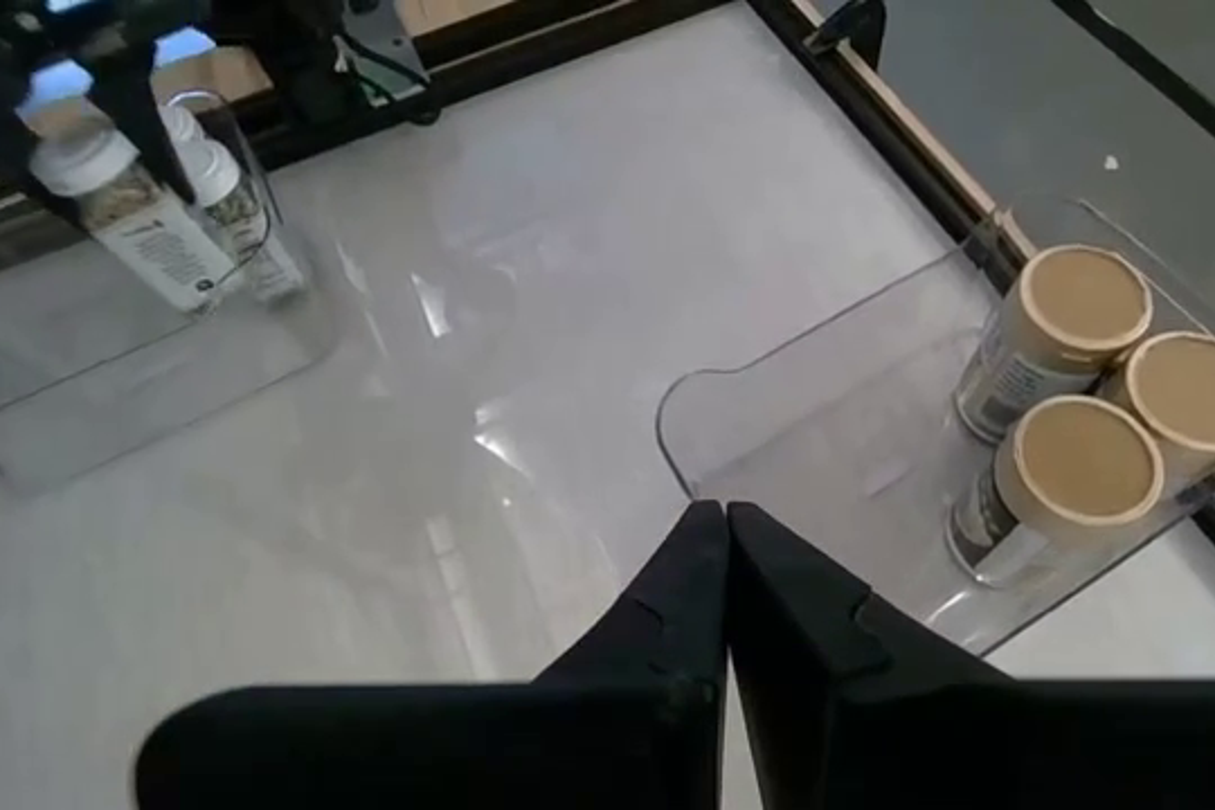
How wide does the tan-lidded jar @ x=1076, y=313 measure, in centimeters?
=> Roughly 5.5 centimeters.
